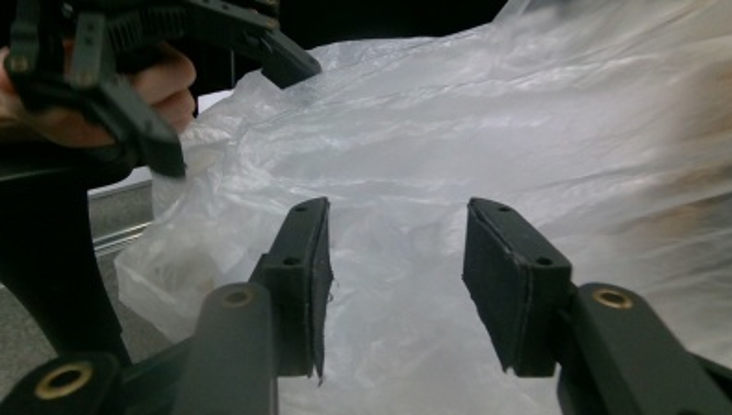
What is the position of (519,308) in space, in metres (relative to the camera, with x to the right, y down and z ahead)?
(0.028, 0.019, 0.075)

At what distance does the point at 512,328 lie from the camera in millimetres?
77

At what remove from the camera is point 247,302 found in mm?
66

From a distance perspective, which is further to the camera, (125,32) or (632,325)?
(125,32)

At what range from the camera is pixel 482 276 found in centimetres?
9.1

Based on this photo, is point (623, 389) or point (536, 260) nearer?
point (623, 389)

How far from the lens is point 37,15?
0.591 ft

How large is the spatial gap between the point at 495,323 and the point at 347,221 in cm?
19.4

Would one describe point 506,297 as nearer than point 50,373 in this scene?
No

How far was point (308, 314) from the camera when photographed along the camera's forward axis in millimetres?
73

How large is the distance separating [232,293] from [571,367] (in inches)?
2.33

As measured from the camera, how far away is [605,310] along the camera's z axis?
6.4cm

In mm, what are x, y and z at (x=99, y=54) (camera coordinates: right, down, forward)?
(-114, -66, 170)

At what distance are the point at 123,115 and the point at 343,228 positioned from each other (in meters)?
0.148

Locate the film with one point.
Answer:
[453,141]

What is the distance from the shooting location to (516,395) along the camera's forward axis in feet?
0.647

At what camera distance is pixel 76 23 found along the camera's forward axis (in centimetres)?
18.5

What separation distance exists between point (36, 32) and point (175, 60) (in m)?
0.066
